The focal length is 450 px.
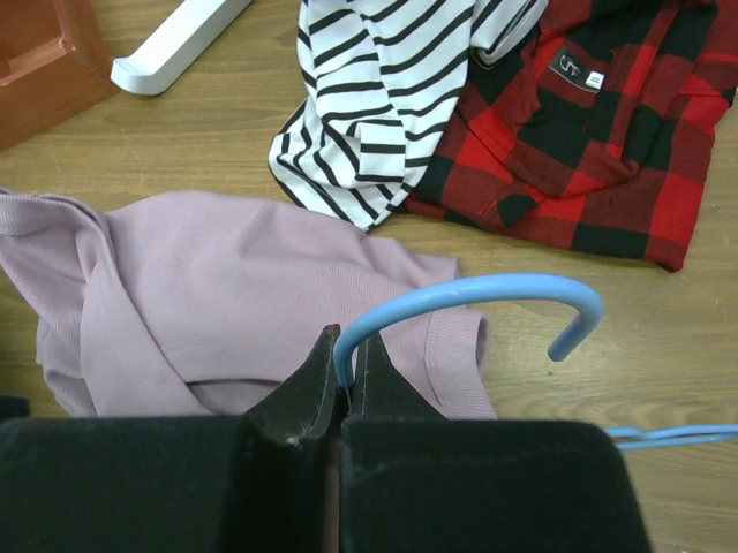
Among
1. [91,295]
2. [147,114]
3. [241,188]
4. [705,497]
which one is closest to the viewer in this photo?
[705,497]

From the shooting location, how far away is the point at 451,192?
273mm

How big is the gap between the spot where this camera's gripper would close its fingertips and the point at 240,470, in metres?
0.110

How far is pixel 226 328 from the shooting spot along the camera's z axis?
0.260 meters

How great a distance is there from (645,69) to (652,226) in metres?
0.104

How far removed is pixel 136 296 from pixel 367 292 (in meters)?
0.144

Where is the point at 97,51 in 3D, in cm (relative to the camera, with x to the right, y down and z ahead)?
(-22.7, -18.8, 36.9)

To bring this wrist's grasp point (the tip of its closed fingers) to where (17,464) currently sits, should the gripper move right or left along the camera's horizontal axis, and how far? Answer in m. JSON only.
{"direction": "left", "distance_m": 0.019}

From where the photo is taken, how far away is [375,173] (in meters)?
0.271

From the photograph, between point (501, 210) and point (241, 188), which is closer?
point (501, 210)

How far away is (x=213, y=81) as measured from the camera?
0.365 m

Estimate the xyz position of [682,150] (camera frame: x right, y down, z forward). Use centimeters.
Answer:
(18.6, -7.7, 26.9)

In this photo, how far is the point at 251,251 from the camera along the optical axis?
274 millimetres

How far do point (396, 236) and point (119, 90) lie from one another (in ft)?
0.893

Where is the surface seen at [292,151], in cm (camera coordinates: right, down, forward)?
(-5.6, -9.0, 31.8)

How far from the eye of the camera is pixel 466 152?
0.280 meters

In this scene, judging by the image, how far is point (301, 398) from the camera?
8.8cm

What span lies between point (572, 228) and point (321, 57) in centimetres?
19.4

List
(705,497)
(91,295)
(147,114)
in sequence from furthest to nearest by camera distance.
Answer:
1. (147,114)
2. (91,295)
3. (705,497)

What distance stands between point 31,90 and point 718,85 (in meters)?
0.482

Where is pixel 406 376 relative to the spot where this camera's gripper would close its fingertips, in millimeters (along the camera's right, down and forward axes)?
(24, 31, 85)

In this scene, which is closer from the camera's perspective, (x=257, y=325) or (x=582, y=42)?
(x=257, y=325)

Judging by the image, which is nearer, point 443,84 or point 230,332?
point 230,332

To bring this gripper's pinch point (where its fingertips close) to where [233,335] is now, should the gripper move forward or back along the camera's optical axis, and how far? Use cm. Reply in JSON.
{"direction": "forward", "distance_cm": 11.0}

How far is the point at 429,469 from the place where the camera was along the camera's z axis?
3.2 centimetres

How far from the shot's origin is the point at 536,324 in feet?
0.908

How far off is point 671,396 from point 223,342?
25.8cm
